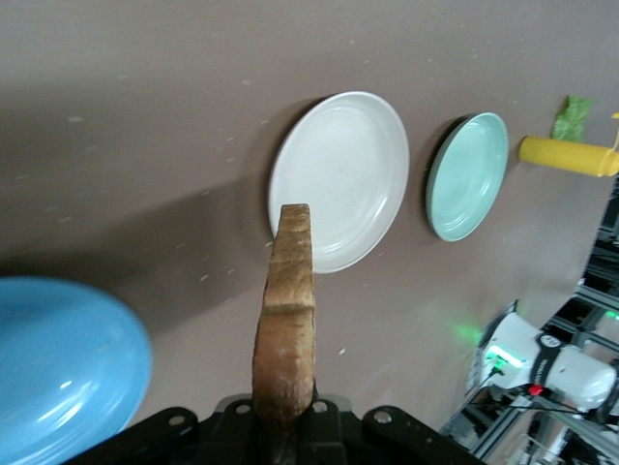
Measured in 3D, the distance from the spot at (547, 252) to the spot at (300, 133) is 976 millimeters.
The spot at (437, 384) lies at roughly 852 millimeters from the camera.
From where the picture was taken, the spot at (267, 265) is about 407 millimeters away.
Out of the spot at (231, 388) and the spot at (9, 246), the one further from the camera is the spot at (231, 388).
The spot at (300, 133) has a depth from the camera of 369 millimeters.
Relative to the spot at (300, 113), the spot at (547, 252) is further back by 688 millimeters.
Between the spot at (437, 384) and the spot at (231, 388), the distance is 584 millimeters.
The straight-line distance between the spot at (300, 113) and the spot at (267, 265) is 161 millimeters.
